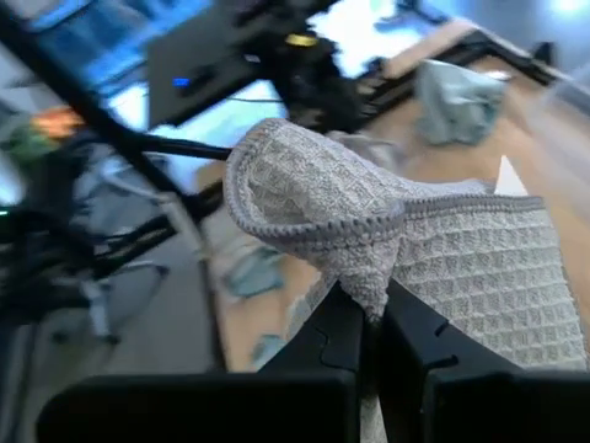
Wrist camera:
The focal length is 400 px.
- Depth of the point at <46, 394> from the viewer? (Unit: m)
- About 2.051 m from the camera.
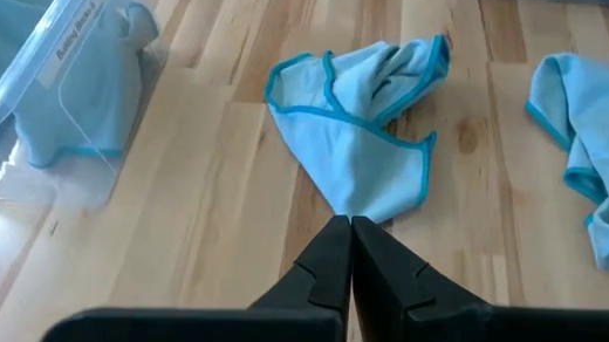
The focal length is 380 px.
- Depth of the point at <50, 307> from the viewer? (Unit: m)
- About 0.313 m from the camera.
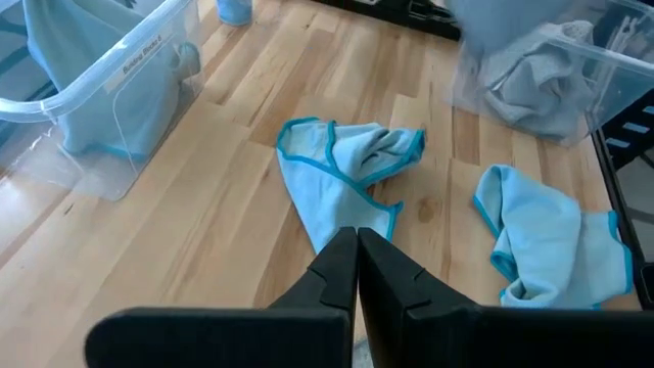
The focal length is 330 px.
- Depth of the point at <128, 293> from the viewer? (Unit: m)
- About 0.300 m from the camera.
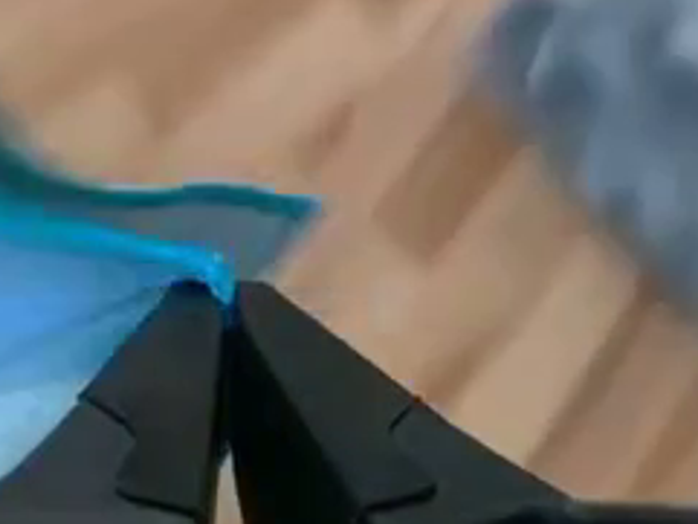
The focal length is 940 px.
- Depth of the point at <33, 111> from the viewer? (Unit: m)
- About 0.409 m from the camera.
